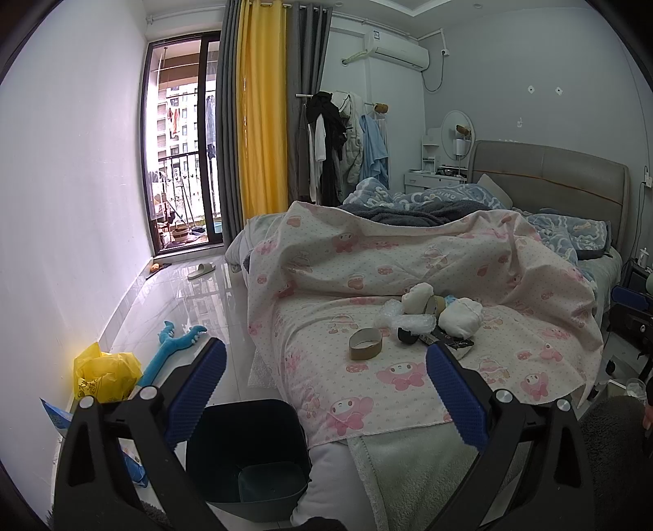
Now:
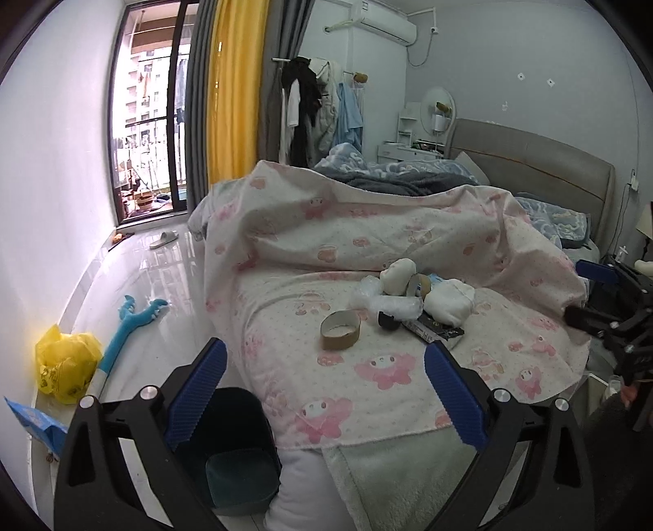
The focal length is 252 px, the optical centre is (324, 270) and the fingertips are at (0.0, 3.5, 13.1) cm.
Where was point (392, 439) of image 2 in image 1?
[406, 430]
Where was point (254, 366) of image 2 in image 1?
[292, 378]
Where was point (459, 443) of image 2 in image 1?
[461, 441]
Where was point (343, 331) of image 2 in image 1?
[368, 344]
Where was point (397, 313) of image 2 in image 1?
[413, 329]
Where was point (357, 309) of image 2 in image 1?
[381, 328]
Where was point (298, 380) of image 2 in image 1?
[330, 385]
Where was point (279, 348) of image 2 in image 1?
[315, 361]
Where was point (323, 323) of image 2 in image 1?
[351, 338]
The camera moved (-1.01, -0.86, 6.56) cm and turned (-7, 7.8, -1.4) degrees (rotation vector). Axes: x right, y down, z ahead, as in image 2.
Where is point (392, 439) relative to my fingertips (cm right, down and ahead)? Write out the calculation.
In image 1: (406, 430)
Lens distortion: significant, but it mostly cancels in the depth
Without the rotation = (406, 430) rotated by (7, -7.8, 1.4) degrees = (362, 387)
Disparity in y = 387 − 439 = -52 px
Pixels from centre = 387 − 270 = 117 px
Depth = (focal length × move down − pixels from centre × move ahead) / disparity = (252 × (-0.86) − 117 × 6.56) / (-52) = (-216.72 − 767.52) / (-52) = -984.24 / (-52) = 18.9 cm
Right of the camera ≈ 6.3 cm
Down from the camera ≈ 15.6 cm
From the fingertips = (right, down, depth) − fingertips = (6.3, 15.6, 18.9) − (0.0, 3.5, 13.1) = (6.3, 12.1, 5.8) cm
Between the fingers? no
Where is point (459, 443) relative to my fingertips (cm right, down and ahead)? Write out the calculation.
In image 1: (461, 441)
Lens distortion: significant, but it mostly cancels in the depth
Without the rotation = (461, 441) rotated by (7, -7.8, 1.4) degrees = (409, 394)
Disparity in x = 409 − 459 = -50 px
Pixels from centre = 409 − 324 = 85 px
Depth = (focal length × move right − pixels from centre × move ahead) / disparity = (252 × (-1.01) − 85 × 6.56) / (-50) = (-254.52 − 557.6) / (-50) = -812.12 / (-50) = 16.2 cm
Right of the camera ≈ 12.1 cm
Down from the camera ≈ 15.6 cm
From the fingertips = (right, down, depth) − fingertips = (12.1, 15.6, 16.2) − (0.0, 3.5, 13.1) = (12.1, 12.1, 3.1) cm
Between the fingers? no
